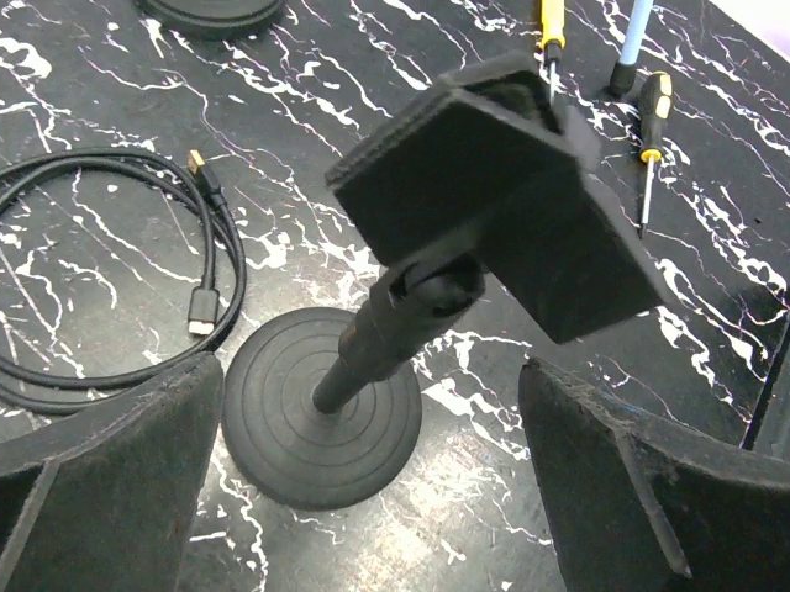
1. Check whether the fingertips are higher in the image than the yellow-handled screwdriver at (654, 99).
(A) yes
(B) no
(B)
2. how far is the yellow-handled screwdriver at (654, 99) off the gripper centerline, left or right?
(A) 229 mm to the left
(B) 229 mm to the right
(B)
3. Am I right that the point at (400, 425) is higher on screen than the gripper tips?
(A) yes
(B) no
(B)
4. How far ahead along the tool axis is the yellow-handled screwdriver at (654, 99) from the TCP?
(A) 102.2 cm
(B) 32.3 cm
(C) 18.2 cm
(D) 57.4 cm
(B)
